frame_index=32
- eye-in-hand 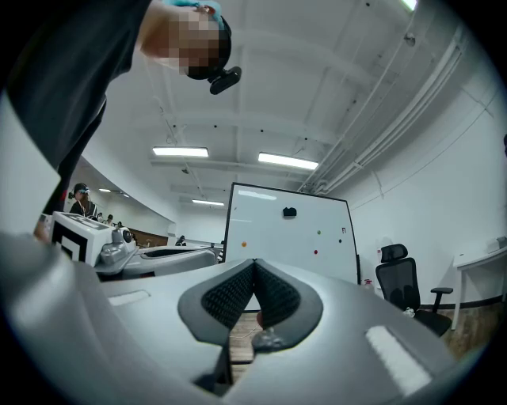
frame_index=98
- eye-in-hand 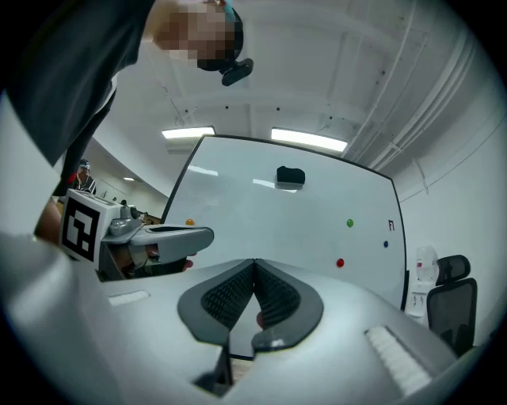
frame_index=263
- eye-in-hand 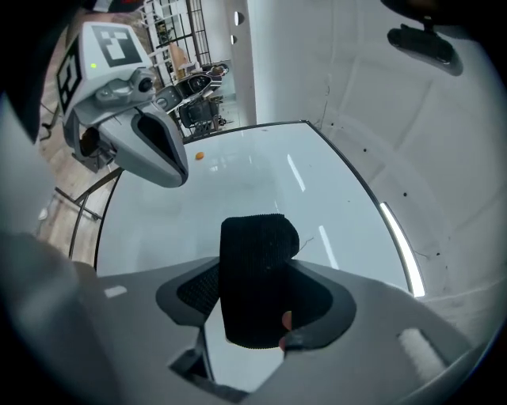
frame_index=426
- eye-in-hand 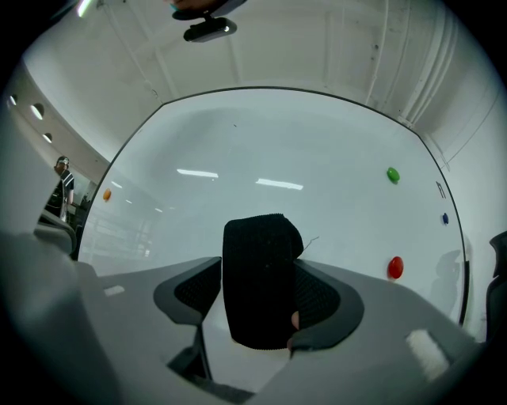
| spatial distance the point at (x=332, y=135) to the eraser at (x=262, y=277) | 0.26 m. |
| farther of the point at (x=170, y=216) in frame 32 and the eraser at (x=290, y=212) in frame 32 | The point at (x=170, y=216) in frame 32. |
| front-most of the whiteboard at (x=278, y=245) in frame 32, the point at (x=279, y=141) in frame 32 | The whiteboard at (x=278, y=245) in frame 32. |
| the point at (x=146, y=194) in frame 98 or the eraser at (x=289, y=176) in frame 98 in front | The eraser at (x=289, y=176) in frame 98. |
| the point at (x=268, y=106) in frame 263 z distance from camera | 2.87 m. |
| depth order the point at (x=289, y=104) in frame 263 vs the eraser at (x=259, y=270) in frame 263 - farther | The point at (x=289, y=104) in frame 263. |
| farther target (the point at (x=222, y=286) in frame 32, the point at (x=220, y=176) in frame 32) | The point at (x=220, y=176) in frame 32. |
